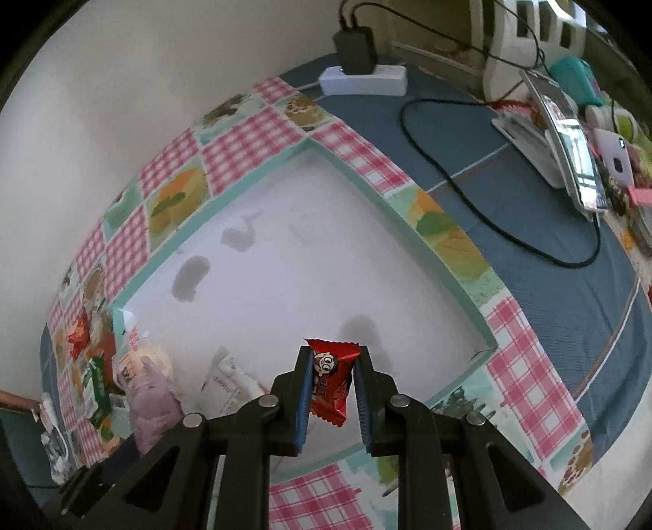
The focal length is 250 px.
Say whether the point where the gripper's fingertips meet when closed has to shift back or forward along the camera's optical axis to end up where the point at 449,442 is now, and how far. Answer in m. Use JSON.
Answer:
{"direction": "back", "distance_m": 0.067}

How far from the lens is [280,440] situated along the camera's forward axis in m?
0.064

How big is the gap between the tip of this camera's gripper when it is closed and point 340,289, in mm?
61

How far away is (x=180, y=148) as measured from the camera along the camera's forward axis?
0.300m

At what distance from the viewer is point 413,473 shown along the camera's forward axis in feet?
0.154

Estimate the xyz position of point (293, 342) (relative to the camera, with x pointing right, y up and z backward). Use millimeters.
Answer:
(-26, -39, -175)

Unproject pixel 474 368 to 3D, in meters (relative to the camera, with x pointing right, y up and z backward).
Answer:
(0.082, -0.046, -0.121)

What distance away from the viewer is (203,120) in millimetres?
306

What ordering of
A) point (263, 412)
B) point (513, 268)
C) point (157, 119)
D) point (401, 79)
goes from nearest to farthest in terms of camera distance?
point (263, 412), point (513, 268), point (401, 79), point (157, 119)

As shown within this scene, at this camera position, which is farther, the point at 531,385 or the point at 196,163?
the point at 196,163

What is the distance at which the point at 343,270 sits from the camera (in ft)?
0.598

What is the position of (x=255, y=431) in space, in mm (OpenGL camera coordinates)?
(-22, -42, -62)

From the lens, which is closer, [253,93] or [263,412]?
[263,412]

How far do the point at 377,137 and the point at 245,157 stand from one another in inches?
6.04

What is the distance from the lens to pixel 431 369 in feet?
0.478

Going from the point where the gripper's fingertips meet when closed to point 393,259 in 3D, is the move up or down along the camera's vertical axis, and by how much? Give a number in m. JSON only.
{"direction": "up", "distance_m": 0.056}

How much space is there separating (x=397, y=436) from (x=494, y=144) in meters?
0.274

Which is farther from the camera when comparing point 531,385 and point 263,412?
point 531,385

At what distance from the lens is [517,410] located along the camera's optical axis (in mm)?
121

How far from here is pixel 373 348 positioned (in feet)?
0.525

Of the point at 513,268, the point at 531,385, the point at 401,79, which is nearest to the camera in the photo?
the point at 531,385

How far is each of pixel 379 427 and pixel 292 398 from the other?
0.102ft

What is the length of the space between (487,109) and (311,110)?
8.90 inches

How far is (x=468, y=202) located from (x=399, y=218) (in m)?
0.073

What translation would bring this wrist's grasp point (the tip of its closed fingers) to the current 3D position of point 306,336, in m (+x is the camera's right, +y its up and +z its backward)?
(-0.018, 0.002, -0.045)

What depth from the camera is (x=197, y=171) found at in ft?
0.913

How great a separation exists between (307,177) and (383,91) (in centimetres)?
17.1
